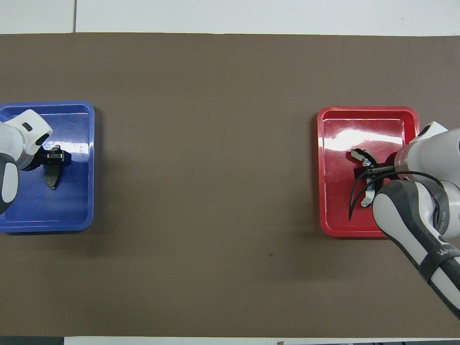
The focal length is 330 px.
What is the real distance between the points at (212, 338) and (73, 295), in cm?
36.1
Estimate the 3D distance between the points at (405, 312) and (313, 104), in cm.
57.4
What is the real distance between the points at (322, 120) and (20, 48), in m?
0.839
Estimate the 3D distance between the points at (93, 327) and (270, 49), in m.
0.854
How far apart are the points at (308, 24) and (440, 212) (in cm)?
62.9
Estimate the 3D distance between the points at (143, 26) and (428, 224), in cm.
81.9
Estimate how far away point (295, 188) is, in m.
0.853
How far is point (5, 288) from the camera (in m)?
0.818
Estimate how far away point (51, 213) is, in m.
0.843
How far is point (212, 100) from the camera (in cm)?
88.4
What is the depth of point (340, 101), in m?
0.882
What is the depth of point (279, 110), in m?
0.879
